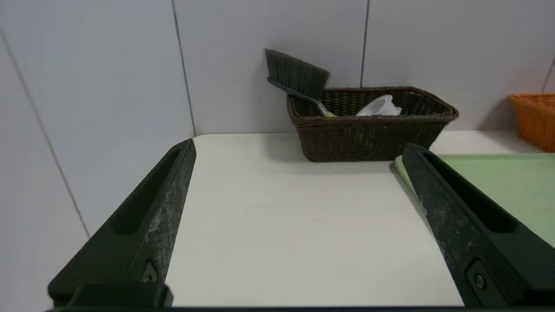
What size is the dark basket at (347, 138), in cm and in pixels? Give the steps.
Actual size ≈ 25.6 cm
Edges: (295, 126), (449, 122)
Size in the image = √((449 − 295)² + (126 − 122)²) = 154 px
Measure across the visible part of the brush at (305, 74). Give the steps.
Actual size ≈ 6.9 cm
Edges: (293, 94), (312, 64)
Size in the image = √((312 − 293)² + (94 − 64)²) = 36 px
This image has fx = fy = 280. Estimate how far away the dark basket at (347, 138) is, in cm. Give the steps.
Distance = focal length × actual size ÷ size in the image = 280 × 25.6 ÷ 154 = 46.5 cm
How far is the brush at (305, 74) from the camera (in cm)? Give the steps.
Distance = focal length × actual size ÷ size in the image = 280 × 6.9 ÷ 36 = 53.7 cm
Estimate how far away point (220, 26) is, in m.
0.60
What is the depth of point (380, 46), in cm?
59.5
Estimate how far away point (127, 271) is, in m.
0.06
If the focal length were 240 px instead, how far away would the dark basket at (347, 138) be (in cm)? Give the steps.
Distance = focal length × actual size ÷ size in the image = 240 × 25.6 ÷ 154 = 39.9 cm
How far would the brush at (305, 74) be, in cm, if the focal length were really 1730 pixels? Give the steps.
Distance = focal length × actual size ÷ size in the image = 1730 × 6.9 ÷ 36 = 331.6 cm
